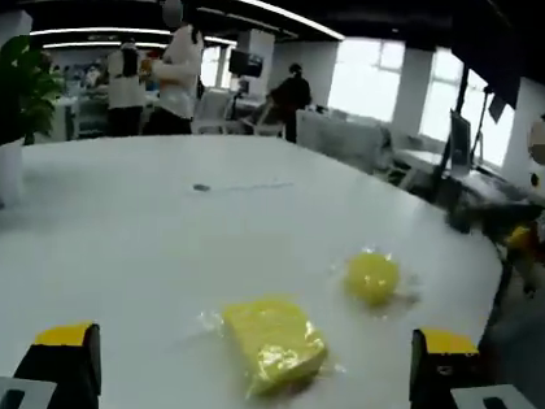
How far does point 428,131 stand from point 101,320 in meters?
4.82

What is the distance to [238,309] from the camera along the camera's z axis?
245 mm

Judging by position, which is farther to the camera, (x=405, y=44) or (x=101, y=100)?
(x=405, y=44)

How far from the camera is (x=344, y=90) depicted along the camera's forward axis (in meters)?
4.97

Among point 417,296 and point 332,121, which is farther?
point 332,121

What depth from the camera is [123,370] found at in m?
0.18

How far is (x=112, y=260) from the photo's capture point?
0.32 metres

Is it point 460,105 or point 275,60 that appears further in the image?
point 275,60

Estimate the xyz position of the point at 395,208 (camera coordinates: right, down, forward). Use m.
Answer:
(0.344, 0.012, 0.716)

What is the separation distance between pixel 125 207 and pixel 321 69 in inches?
226.34

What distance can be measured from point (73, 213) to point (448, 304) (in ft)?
2.11

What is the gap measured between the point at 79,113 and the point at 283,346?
3.05 m

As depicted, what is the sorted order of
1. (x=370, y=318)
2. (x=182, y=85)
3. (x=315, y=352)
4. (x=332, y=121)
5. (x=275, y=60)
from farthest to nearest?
(x=275, y=60)
(x=182, y=85)
(x=332, y=121)
(x=370, y=318)
(x=315, y=352)

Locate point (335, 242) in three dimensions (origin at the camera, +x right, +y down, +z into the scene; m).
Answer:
(0.114, 0.068, 0.485)

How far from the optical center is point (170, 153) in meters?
0.80

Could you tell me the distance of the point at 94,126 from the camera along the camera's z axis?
2360 mm

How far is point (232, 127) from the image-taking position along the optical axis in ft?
10.15

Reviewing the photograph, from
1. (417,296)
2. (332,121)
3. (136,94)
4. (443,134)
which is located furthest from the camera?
(443,134)

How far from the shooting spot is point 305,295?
1.112ft

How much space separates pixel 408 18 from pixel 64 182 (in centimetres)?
443.5

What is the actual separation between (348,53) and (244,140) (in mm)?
4811

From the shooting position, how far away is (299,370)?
7.84 inches

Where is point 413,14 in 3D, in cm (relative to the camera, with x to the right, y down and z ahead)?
(211.4, -273.7, 290.4)
